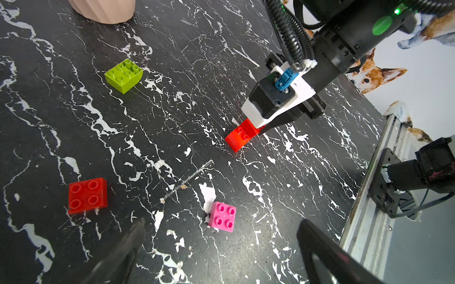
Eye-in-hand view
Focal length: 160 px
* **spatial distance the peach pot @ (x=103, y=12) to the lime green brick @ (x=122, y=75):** 12.5 centimetres
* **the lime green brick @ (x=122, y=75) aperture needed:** 5.1 centimetres
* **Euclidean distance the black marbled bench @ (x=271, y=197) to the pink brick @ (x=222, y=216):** 10.6 centimetres
